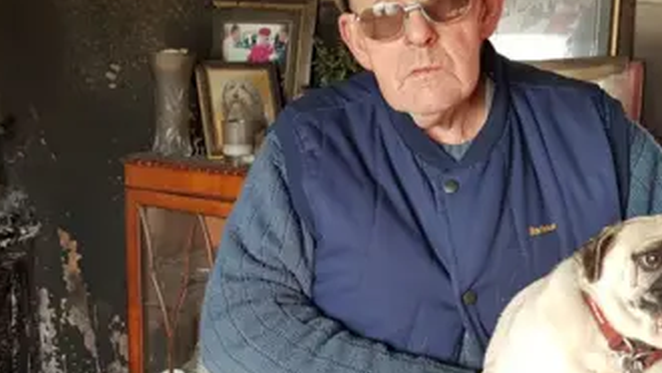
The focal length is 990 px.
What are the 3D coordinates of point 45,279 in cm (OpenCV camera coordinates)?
(-90, 29, 303)

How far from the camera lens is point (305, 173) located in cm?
127

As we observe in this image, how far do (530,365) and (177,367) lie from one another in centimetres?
155

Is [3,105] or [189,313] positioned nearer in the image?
[189,313]

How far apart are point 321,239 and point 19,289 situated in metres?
1.97

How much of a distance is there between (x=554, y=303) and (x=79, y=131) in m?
2.04

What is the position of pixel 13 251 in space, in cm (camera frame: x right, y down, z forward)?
(-98, 20, 297)

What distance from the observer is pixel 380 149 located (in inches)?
51.0

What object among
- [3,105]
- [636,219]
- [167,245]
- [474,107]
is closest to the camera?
[636,219]

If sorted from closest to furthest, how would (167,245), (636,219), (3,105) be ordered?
1. (636,219)
2. (167,245)
3. (3,105)

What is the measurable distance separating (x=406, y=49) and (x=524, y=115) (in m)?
0.19

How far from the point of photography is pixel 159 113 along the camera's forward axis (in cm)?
247

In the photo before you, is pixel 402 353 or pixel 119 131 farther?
pixel 119 131

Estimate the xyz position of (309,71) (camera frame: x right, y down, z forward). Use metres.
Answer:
(-0.05, -0.27, 2.35)

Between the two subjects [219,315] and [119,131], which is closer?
[219,315]

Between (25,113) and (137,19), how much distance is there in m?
0.51

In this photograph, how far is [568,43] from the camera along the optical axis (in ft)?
6.67

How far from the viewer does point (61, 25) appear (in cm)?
286

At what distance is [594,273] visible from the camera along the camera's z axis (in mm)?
1123

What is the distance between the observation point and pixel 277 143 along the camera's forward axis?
1.31 metres

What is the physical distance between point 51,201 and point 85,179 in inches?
6.2

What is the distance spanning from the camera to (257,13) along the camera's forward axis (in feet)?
7.95

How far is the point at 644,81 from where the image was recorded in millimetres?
2117
